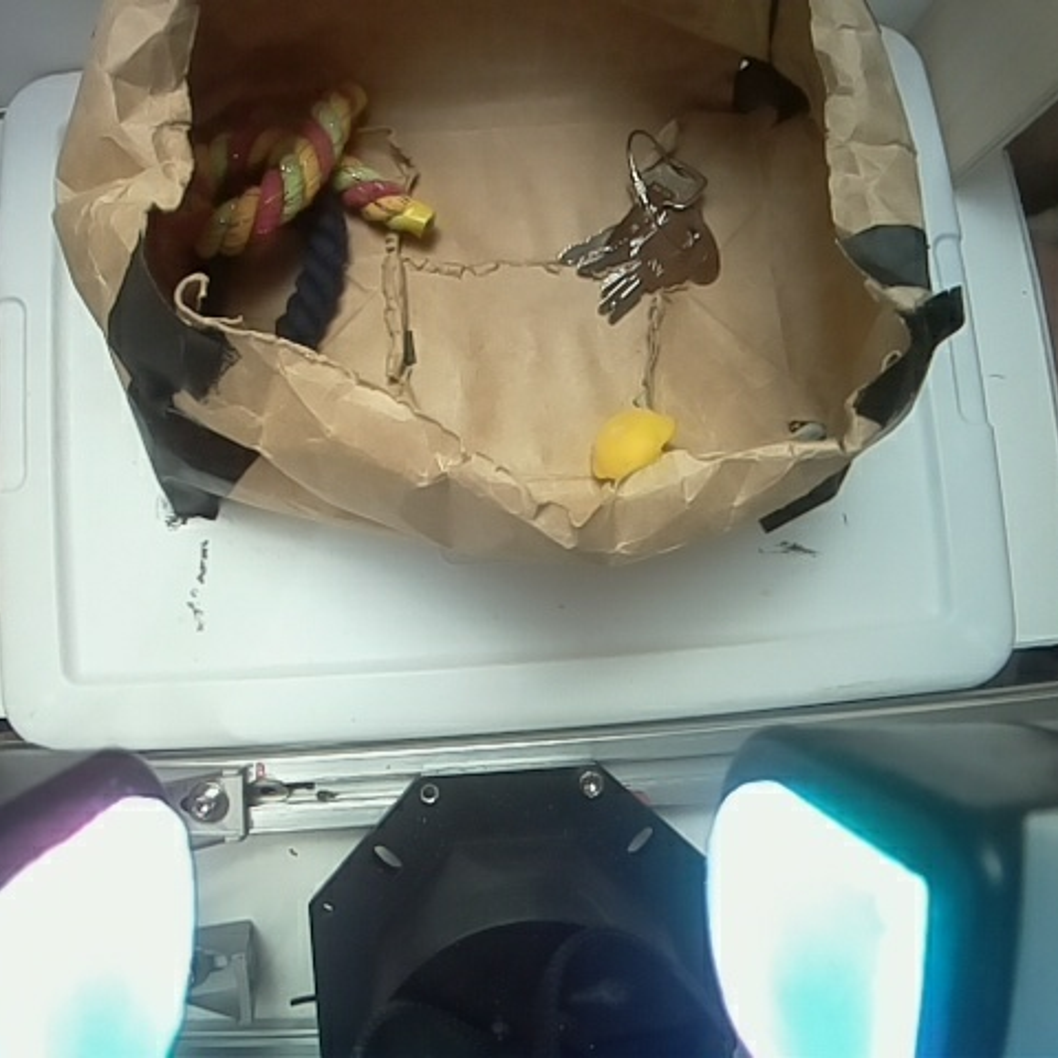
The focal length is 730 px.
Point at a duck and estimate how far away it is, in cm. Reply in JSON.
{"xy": [633, 444], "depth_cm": 26.8}
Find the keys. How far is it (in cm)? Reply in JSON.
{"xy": [646, 239], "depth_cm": 29.2}
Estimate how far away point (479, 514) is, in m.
0.17
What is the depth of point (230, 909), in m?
0.28
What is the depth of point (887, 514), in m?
0.28
